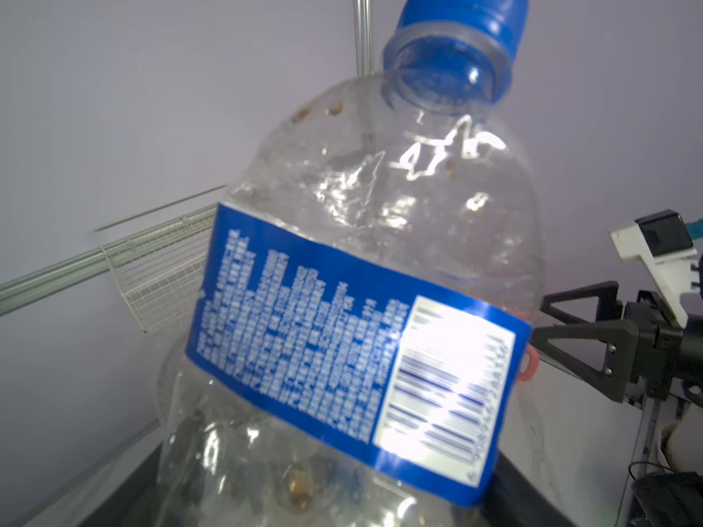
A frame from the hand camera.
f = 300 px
1. Please tell me whether point [540, 138] or point [278, 254] is farther from the camera. Reply in plain English.
Point [540, 138] is further away.
2. How far does the camera sit from point [42, 91]? Reply in plain English.
I'd estimate 383 mm.
3. Need depth of point [220, 272] from the camera. Reply in plain English.
It's about 70 mm away.
4. Next, the distance between point [42, 91] and point [540, 138]. Reply in plain English.
846 mm
5. Let me check the distance from point [278, 254] to point [350, 386]. Reply in plain English.
They're about 32 mm apart.
6. Estimate the distance between the camera and point [350, 386]. Reply in plain English.
Roughly 65 mm.
